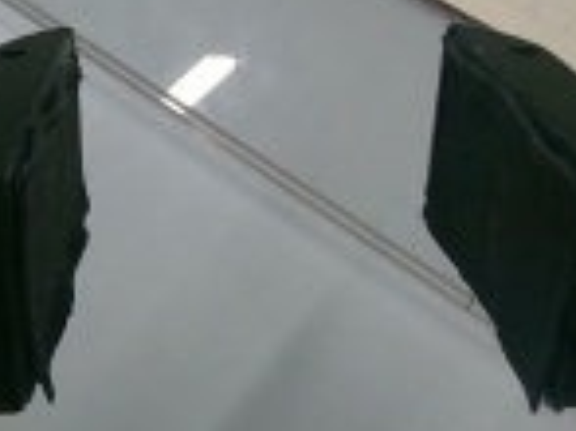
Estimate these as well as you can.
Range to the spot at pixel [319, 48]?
19.5 centimeters.

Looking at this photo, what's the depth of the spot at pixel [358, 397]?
15.1 centimeters.

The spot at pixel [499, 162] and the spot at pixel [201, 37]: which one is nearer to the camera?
The spot at pixel [499, 162].

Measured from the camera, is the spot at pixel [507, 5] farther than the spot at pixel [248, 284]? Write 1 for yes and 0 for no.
1

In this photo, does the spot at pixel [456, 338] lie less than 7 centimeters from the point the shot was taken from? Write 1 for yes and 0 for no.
0

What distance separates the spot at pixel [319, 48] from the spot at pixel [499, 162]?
10.7 centimeters.

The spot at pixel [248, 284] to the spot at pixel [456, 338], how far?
3.9 centimeters.

